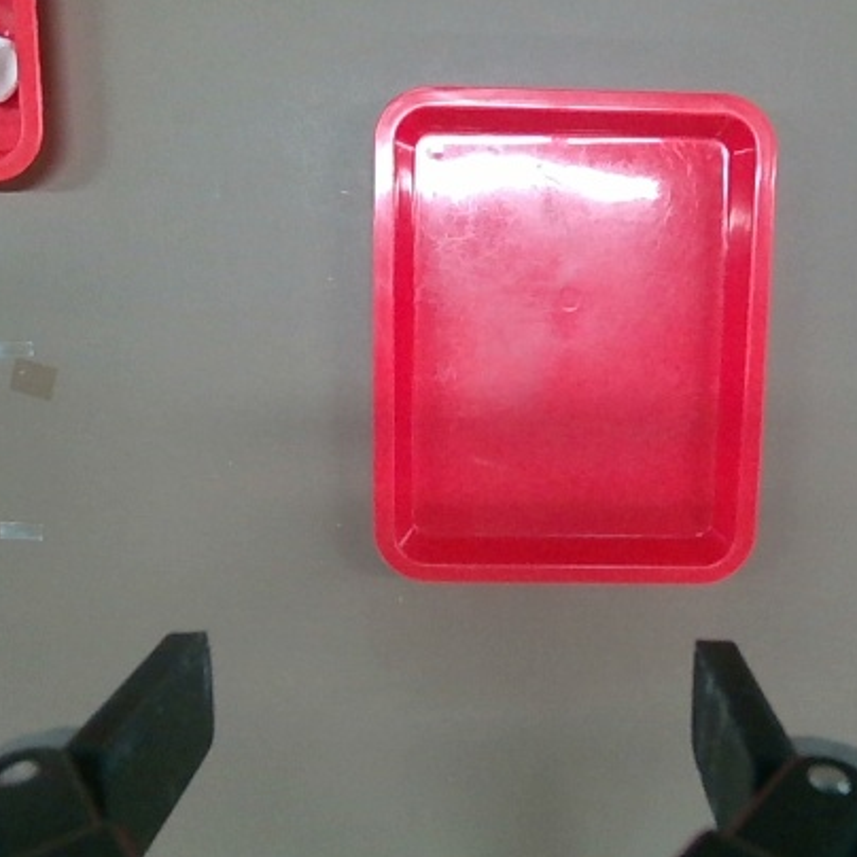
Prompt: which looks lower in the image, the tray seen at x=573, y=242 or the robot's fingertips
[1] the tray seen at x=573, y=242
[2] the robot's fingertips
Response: 2

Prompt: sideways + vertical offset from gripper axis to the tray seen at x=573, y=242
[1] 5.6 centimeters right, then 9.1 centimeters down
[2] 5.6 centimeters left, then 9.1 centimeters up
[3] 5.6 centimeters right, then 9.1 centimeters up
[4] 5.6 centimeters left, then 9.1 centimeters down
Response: 3

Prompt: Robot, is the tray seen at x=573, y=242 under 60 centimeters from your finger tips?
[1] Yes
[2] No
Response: 1

